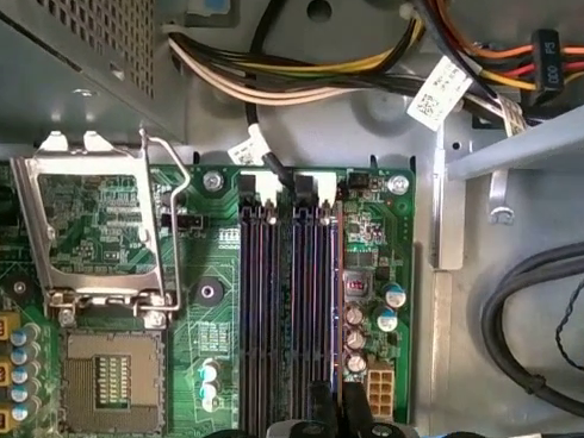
Of the two, the open processor socket seen at (106, 375) and the point at (488, 58), the one nearest the camera is the point at (488, 58).
Measured from the camera, the ram seen at (335, 305) is 18 centimetres away.
Seen from the camera, the point at (502, 123) lies at a depth of 18 centimetres.
From the lens, the point at (137, 324) is about 18 centimetres away.
Looking through the camera, the point at (265, 131) is about 20 centimetres away.
The distance from the camera to the point at (348, 161) comes out to 20 centimetres.
The point at (49, 423) sits 19 centimetres from the camera.
